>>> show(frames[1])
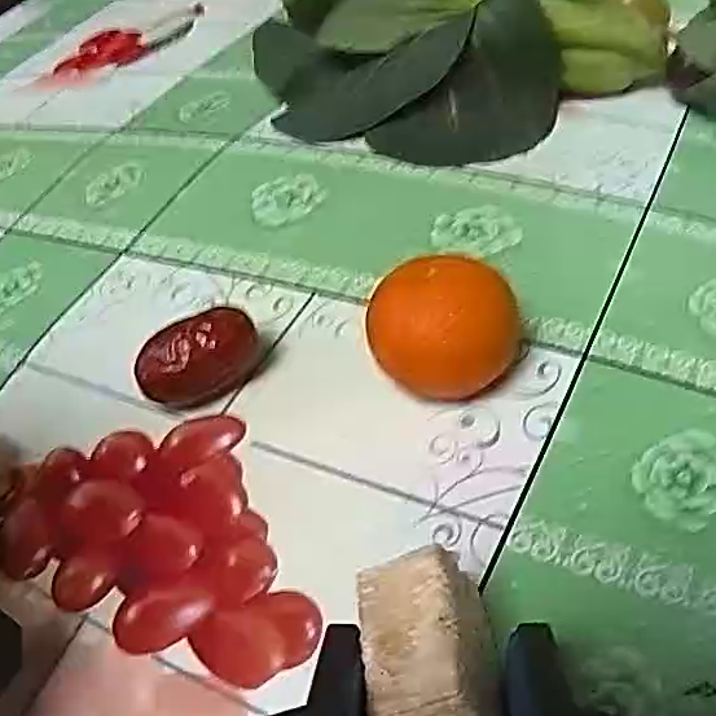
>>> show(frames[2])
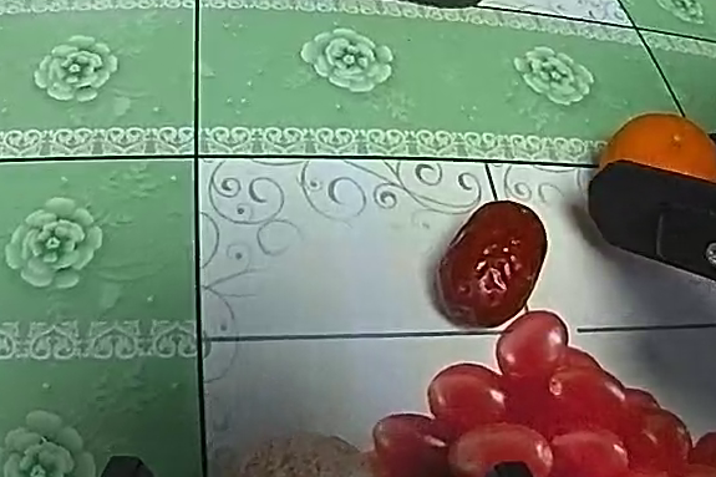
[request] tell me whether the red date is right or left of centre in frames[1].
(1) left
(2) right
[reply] 1
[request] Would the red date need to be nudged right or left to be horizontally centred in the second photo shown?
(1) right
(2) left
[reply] 2
